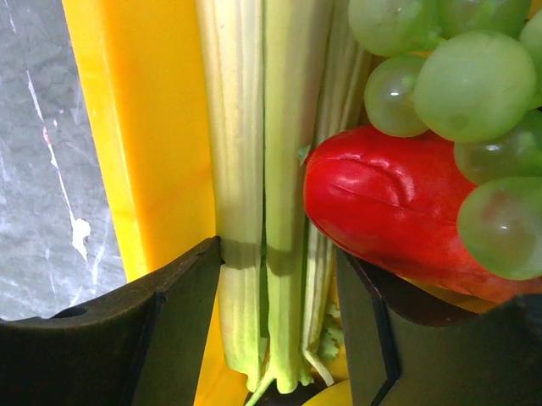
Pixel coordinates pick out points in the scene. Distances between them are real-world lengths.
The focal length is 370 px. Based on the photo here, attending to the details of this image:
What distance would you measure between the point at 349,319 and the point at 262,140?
0.061 metres

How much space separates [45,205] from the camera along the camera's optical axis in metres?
0.223

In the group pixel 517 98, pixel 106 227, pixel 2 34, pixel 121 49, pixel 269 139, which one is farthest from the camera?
pixel 106 227

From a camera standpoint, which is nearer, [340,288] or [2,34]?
[340,288]

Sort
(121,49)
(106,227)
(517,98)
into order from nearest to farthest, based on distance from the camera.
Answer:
(517,98)
(121,49)
(106,227)

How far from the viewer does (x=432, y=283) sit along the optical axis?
0.100 meters

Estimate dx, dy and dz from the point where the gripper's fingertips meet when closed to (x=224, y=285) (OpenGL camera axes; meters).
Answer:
(-0.022, -0.016, -0.003)

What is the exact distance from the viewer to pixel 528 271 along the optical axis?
0.222 feet

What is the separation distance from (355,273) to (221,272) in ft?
0.212

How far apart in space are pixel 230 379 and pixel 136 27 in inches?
6.75

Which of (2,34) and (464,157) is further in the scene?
(2,34)

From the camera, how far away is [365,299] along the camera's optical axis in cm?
8.8

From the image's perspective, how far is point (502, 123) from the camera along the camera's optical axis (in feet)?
0.215

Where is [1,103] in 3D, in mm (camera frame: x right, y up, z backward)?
(-137, 51, -193)

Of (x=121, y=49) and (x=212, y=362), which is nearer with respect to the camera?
(x=121, y=49)

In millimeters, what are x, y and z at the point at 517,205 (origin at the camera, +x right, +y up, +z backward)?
(47, -1, -66)

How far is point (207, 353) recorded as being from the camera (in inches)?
6.68

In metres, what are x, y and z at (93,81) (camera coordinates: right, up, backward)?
(-0.042, 0.029, -0.088)

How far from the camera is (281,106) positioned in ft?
0.337

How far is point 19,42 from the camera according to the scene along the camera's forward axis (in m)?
0.170

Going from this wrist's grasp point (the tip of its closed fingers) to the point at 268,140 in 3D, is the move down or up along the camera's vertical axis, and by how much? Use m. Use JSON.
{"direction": "up", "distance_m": 0.037}

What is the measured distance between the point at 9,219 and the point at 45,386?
236 mm

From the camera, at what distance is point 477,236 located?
0.071 m

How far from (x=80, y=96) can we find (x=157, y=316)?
0.134 meters

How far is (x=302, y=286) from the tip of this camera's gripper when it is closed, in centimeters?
2.0

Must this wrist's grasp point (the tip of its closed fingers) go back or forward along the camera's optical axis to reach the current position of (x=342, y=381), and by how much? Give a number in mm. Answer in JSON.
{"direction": "forward", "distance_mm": 25}

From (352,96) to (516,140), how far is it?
1.78 inches
